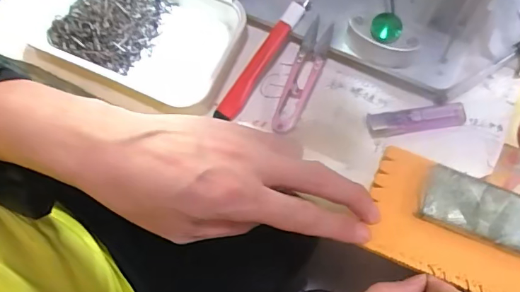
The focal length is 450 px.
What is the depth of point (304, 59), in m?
0.365
